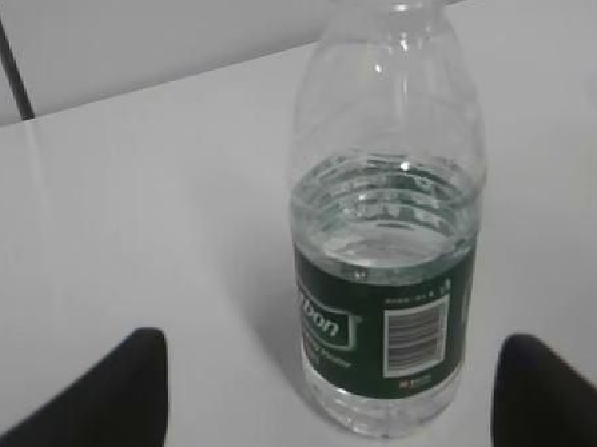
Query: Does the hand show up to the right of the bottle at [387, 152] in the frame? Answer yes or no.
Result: No.
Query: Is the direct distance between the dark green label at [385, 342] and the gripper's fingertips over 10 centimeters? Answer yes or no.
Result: No.
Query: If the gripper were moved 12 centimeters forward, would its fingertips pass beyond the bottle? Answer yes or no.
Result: Yes.
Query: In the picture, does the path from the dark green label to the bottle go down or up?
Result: Up.
